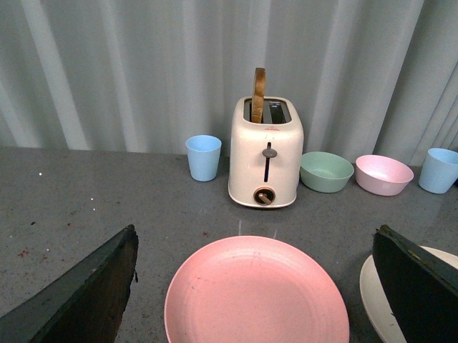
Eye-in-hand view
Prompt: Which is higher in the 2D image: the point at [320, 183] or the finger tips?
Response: The point at [320, 183] is higher in the 2D image.

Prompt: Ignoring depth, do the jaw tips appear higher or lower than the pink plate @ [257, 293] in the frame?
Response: In the frame, the jaw tips appear higher than the pink plate @ [257, 293].

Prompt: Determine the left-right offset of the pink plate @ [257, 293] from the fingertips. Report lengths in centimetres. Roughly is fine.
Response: My estimate is 3 cm right.

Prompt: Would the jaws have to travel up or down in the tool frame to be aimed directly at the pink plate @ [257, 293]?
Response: It's down.

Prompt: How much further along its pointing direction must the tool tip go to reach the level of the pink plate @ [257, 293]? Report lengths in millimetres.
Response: 189 mm from the fingertips.

